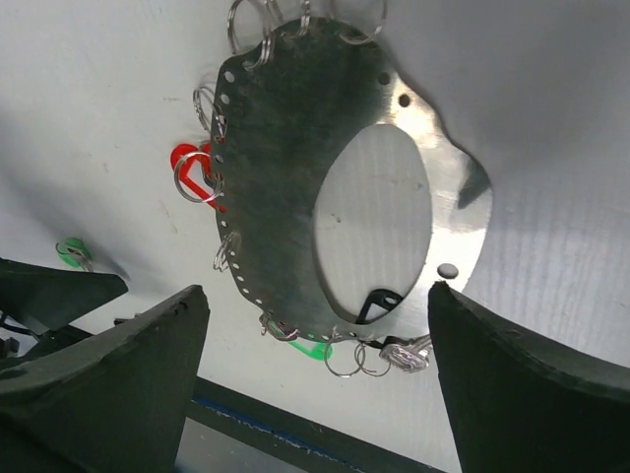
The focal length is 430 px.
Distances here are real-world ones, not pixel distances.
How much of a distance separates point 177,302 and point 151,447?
0.037 m

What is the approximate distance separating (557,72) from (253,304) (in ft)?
0.662

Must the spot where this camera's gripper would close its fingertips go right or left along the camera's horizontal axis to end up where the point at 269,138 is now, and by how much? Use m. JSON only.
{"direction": "left", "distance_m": 0.019}

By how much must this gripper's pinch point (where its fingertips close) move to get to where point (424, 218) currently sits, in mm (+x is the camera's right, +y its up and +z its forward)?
(42, 26, 16)

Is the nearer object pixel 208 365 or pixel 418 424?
pixel 418 424

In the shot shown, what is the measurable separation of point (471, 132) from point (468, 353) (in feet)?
0.232

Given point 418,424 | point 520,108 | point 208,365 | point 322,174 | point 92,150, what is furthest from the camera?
point 208,365

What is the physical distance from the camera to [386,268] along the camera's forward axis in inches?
7.59

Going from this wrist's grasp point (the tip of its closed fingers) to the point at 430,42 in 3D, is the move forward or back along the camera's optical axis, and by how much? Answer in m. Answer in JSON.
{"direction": "back", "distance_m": 0.024}

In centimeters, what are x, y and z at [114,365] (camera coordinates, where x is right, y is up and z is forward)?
(-3.9, -2.5, 8.2)

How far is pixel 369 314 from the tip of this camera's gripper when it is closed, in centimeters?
7.6

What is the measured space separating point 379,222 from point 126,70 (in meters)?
0.130

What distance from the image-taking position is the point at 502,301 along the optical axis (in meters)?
0.173

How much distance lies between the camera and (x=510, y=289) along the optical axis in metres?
0.168

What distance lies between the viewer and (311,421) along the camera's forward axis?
0.347 meters

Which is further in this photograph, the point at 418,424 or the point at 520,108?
the point at 418,424

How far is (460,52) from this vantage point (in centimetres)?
12.3

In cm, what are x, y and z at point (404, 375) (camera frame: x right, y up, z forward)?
(5.1, -7.9, 24.0)

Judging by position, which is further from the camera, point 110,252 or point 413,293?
point 110,252

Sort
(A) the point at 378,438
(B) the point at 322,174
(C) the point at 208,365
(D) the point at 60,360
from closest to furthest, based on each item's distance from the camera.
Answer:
(D) the point at 60,360
(B) the point at 322,174
(A) the point at 378,438
(C) the point at 208,365

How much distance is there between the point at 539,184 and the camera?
0.447 ft

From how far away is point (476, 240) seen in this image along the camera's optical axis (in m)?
0.161

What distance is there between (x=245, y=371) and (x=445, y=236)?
23.0 centimetres

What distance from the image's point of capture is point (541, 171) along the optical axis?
5.26 inches

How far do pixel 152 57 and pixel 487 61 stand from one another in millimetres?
132

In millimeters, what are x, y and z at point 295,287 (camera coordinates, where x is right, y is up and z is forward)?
(-10, -27, 228)

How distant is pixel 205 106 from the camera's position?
18.2 centimetres
